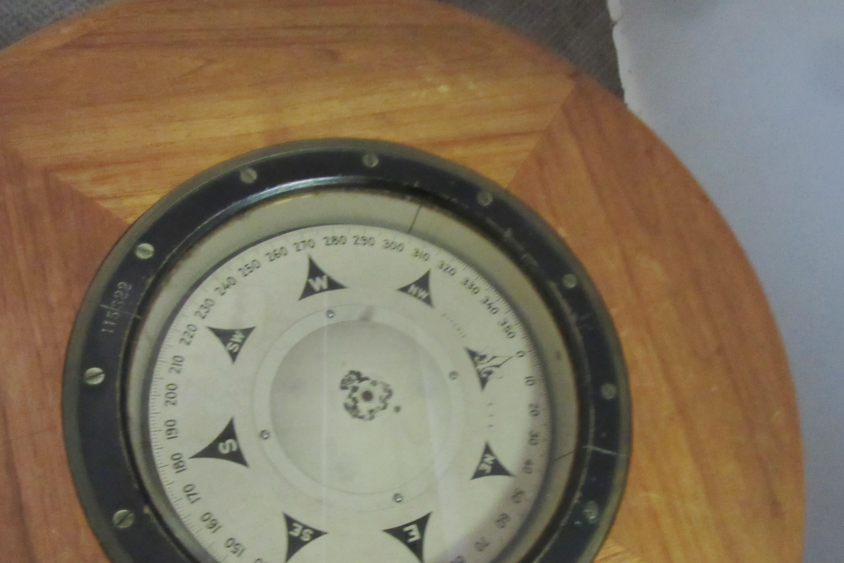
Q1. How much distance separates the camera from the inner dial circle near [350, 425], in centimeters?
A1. Roughly 42.4 cm.

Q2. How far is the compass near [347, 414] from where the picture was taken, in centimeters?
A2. Around 42.6 cm.

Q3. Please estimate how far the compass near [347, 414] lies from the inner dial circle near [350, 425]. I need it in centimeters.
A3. Around 0.5 cm.

